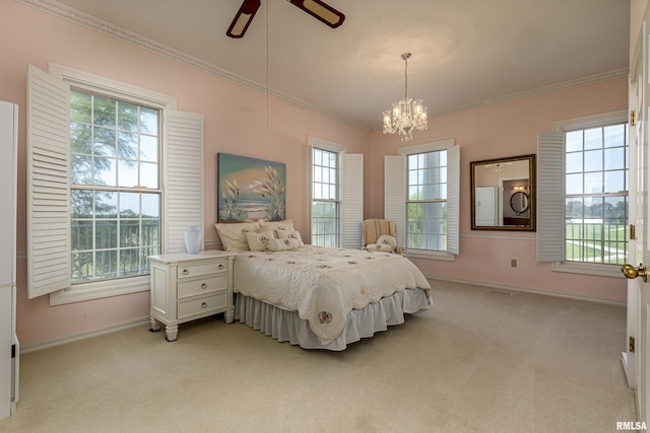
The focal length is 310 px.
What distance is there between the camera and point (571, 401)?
1.91 meters

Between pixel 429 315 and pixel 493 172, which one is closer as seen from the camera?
pixel 429 315

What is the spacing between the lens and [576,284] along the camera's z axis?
4219 millimetres

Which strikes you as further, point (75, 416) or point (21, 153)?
point (21, 153)

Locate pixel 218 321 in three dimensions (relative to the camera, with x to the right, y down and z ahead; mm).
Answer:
(-1146, 1140, 3322)

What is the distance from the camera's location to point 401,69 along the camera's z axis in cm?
387

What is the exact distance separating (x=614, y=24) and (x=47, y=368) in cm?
572

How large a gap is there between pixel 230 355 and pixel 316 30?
123 inches

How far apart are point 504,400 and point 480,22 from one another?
10.4 ft

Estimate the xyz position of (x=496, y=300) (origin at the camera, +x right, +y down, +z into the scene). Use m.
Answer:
(2.28, 1.12, 4.10)

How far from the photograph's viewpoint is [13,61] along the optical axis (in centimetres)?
250

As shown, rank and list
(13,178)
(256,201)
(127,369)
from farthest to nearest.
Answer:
1. (256,201)
2. (127,369)
3. (13,178)

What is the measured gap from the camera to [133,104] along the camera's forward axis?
324 centimetres

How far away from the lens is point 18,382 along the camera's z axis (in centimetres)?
192

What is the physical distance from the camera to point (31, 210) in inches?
94.7

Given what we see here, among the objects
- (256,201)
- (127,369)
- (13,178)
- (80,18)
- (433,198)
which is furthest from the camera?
(433,198)

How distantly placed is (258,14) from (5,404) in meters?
3.33

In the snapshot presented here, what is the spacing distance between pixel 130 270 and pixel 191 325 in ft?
2.82

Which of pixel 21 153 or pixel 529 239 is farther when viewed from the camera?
pixel 529 239

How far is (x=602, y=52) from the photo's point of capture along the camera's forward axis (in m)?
3.46

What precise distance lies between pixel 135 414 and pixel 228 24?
10.7 feet

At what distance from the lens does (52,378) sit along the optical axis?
2152mm

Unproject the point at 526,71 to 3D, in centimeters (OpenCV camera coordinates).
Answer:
(257, -185, 392)
